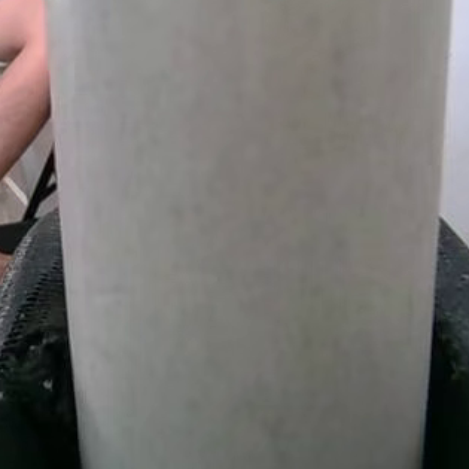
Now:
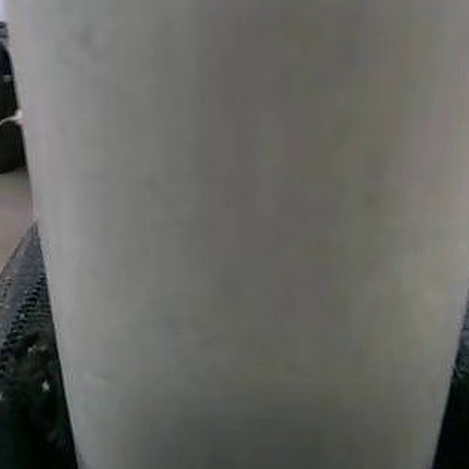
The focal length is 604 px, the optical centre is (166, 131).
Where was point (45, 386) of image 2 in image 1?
on the gripper
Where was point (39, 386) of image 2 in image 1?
on the gripper
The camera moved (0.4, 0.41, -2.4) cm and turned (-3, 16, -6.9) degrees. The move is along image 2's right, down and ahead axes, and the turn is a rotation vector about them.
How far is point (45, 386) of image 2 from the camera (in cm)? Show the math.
Match in image 1: it moves with the camera, so can't triangulate
Depth ≈ 6.0 cm
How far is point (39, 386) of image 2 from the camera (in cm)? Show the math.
Match in image 1: it moves with the camera, so can't triangulate
Depth ≈ 6.0 cm
